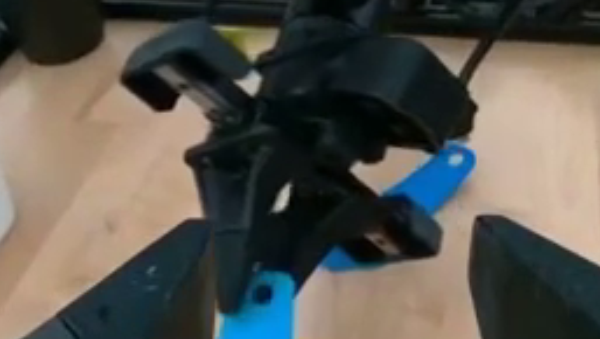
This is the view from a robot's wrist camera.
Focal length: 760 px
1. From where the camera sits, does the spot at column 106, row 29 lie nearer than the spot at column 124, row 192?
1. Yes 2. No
2. No
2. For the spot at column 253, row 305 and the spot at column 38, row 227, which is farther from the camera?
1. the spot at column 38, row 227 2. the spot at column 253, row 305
1. the spot at column 38, row 227
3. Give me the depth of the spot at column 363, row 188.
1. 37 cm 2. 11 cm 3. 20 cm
1. 37 cm
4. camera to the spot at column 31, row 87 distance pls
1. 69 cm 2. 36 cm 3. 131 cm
1. 69 cm
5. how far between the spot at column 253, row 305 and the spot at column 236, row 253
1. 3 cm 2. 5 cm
1. 3 cm
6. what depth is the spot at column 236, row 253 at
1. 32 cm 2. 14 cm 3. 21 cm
1. 32 cm
